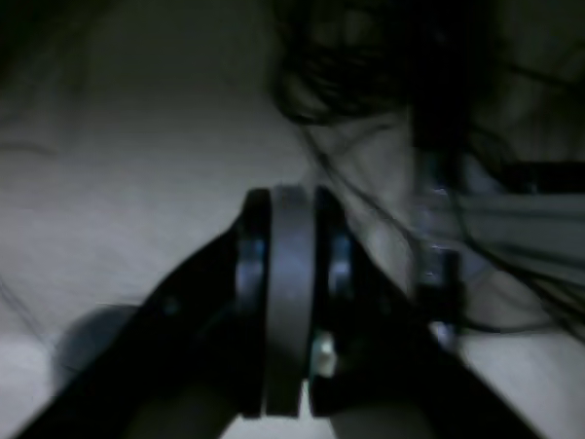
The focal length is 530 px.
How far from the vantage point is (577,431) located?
1.156 ft

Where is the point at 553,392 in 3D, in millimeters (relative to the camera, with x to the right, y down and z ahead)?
(178, 118, 352)

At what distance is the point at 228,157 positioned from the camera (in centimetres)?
35.8

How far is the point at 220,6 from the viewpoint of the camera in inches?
13.82

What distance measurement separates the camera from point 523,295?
350 mm

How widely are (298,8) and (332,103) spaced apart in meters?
0.064

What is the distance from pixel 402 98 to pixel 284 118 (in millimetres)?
78

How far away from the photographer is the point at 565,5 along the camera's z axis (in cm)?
34.8

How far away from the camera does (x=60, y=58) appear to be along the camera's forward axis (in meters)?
0.358

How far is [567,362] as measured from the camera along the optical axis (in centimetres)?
35.0

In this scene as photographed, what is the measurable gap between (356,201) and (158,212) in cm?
13.5

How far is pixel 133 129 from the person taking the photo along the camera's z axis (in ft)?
1.176

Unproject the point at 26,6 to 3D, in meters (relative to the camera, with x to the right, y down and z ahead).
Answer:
(-0.175, -0.140, 0.356)

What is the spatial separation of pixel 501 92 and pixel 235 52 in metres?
0.177

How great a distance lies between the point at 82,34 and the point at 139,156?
8.7 cm

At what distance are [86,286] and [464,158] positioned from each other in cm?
27.2

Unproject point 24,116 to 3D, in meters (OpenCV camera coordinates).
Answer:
(-0.180, -0.069, 0.361)

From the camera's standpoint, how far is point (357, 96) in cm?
35.5
